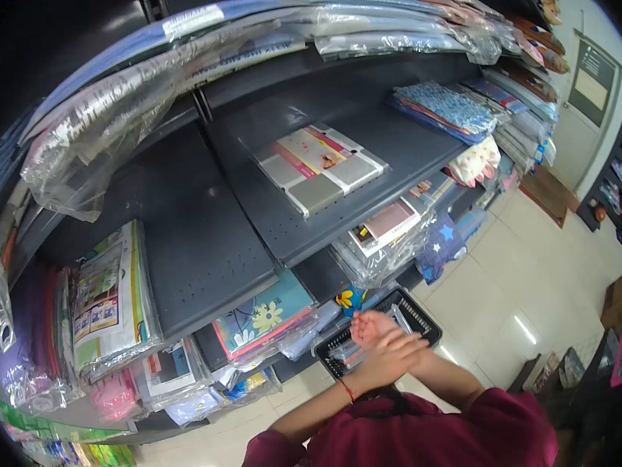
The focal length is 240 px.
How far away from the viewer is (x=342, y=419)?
1.040 feet

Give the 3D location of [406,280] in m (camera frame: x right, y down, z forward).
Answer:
(0.598, 0.298, 1.389)

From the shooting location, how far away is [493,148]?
2.835 ft

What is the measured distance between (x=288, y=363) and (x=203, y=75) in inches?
51.12

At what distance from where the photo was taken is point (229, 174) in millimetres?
607

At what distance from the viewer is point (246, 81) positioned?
205mm

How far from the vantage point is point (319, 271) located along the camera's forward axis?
2.448ft

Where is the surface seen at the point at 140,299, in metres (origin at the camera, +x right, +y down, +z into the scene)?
(-0.341, 0.134, 0.372)

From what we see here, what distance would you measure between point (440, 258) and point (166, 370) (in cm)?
117.3

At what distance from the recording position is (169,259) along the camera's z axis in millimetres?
505

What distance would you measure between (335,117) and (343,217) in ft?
1.813

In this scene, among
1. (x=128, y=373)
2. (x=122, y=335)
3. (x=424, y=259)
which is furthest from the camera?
(x=424, y=259)

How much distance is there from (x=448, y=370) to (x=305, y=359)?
0.972 meters

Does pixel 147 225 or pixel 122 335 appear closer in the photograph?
pixel 122 335

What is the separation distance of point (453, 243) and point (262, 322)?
933 millimetres

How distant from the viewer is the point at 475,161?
835mm

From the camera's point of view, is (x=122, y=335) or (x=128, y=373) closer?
(x=122, y=335)

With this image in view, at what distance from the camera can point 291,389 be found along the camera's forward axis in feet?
3.607

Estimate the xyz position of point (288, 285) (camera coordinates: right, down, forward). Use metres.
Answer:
(-0.063, 0.147, 0.660)

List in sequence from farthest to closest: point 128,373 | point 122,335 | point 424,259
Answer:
point 424,259 > point 128,373 > point 122,335

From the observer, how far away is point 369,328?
454 mm

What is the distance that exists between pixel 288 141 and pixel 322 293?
0.465 metres
